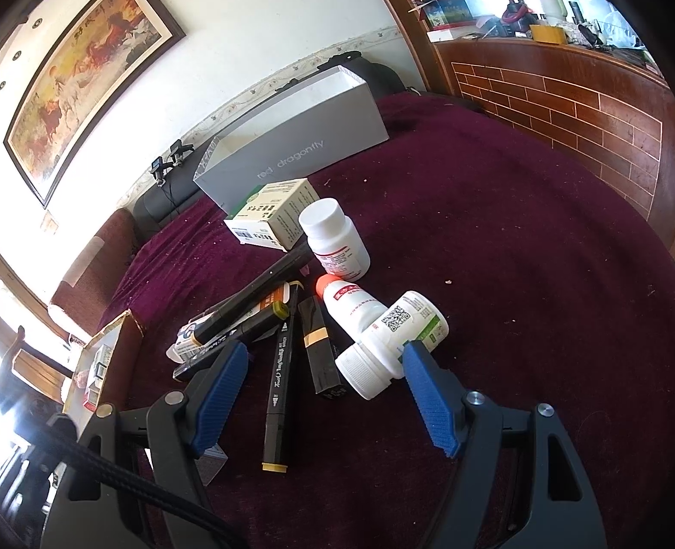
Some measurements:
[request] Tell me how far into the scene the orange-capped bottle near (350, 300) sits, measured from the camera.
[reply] The range from the camera to the orange-capped bottle near (350, 300) is 156 millimetres.
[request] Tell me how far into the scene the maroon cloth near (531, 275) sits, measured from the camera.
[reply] The range from the camera to the maroon cloth near (531, 275) is 136 millimetres.
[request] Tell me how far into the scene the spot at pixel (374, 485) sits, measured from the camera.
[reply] The range from the camera to the spot at pixel (374, 485) is 101 millimetres.
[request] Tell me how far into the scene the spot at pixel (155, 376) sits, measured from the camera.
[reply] The range from the camera to the spot at pixel (155, 376) is 232 millimetres.
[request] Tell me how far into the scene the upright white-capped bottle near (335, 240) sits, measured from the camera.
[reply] The range from the camera to the upright white-capped bottle near (335, 240) is 176 millimetres.
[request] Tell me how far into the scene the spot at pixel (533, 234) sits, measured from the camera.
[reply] The range from the camera to the spot at pixel (533, 234) is 152 millimetres.
